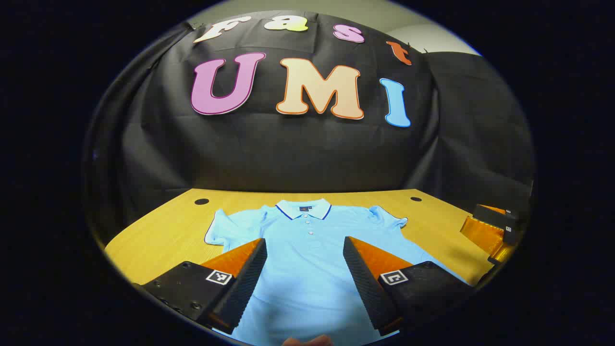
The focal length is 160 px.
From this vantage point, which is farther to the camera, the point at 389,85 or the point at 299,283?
the point at 389,85

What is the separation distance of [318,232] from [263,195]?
0.988 feet

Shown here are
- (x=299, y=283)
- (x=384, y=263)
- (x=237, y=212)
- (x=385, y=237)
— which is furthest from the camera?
(x=237, y=212)

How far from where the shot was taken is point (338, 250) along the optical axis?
0.848 ft

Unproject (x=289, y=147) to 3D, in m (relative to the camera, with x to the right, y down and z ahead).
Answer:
(-0.066, -0.121, 0.543)

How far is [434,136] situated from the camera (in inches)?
23.62

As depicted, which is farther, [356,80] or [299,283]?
[356,80]

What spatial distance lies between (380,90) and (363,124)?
21.2 cm

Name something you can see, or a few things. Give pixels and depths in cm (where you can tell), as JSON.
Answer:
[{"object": "table", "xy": [158, 235]}, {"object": "shirt", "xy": [308, 269], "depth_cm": 20.9}]

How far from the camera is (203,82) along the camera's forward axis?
0.39 metres

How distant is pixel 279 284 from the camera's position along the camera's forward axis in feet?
0.56

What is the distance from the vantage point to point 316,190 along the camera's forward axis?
0.61 meters

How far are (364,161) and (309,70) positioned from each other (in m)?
0.47

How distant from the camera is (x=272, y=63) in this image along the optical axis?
0.42m

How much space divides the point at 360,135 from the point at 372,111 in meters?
0.13

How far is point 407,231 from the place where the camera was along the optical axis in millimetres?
305

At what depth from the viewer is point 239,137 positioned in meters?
0.50

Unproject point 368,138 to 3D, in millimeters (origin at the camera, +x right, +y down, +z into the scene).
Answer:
(248, -180, 571)
